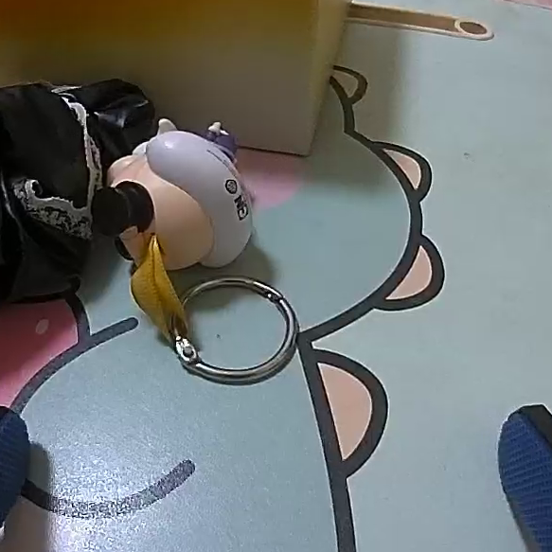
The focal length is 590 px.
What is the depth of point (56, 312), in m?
0.139
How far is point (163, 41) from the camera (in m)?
0.158
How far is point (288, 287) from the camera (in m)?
0.144
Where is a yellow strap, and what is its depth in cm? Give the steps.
Location: (155, 292)
Opposite edges: (139, 253), (172, 338)
Apparent span = √((172 − 139)² + (338 − 253)²) = 91 px
Actual span ≈ 2.1 cm
Distance = focal length × actual span ÷ apparent span = 590 × 2.1 ÷ 91 = 13.6 cm
